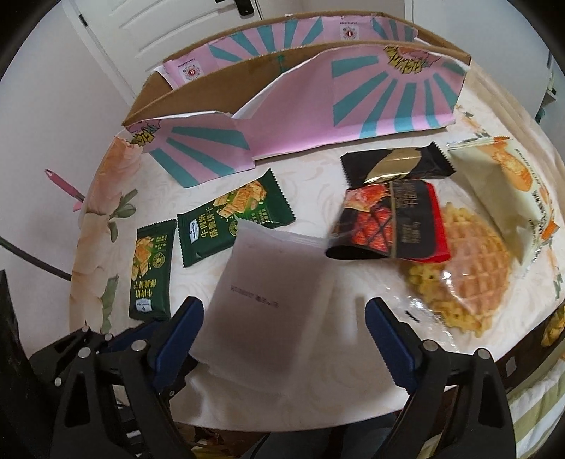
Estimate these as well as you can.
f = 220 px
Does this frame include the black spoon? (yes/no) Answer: No.
Quick one: depth of pixel (x=270, y=252) (cm)? Answer: That's 14.9 centimetres.
For this image, determine the depth of the pink-and-teal cardboard box seen at (x=300, y=106). (in cm) Answer: The depth is 13.7 centimetres.
Give a pixel on a black pack, and its distance along the optical axis in cm. Answer: (x=396, y=166), 15.1 centimetres
Does this frame include the red-black pack? (yes/no) Answer: Yes.
